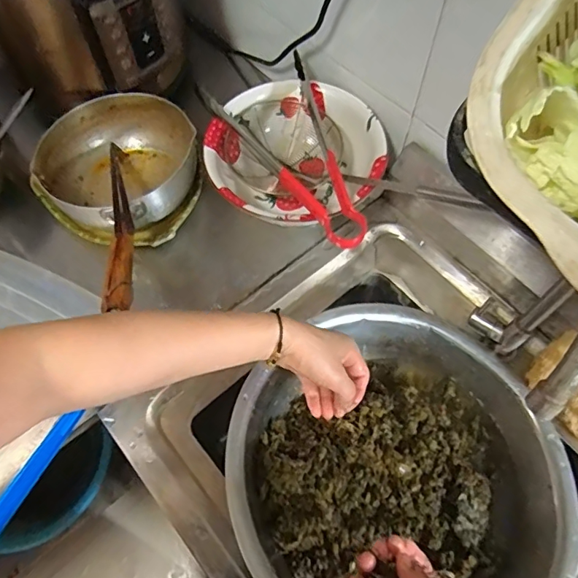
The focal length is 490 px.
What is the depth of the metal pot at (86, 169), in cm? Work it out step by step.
Opposite edges: (29, 169), (200, 169)
True span ~ 23.0 cm
Apparent span = 200 - 29 = 171 px
Distance from the camera = focal length * true span / apparent span = 490 * 23.0 / 171 = 65.9 cm
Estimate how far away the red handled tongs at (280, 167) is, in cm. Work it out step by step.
Opposite edges: (196, 85), (349, 248)
True span ~ 27.4 cm
Apparent span = sqrt((349 - 196)**2 + (248 - 85)**2) = 224 px
Distance from the camera = focal length * true span / apparent span = 490 * 27.4 / 224 = 59.9 cm
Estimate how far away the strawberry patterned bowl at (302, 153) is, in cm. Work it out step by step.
Opposite edges: (203, 151), (388, 151)
True span ~ 25.0 cm
Apparent span = 388 - 203 = 185 px
Distance from the camera = focal length * true span / apparent span = 490 * 25.0 / 185 = 66.2 cm
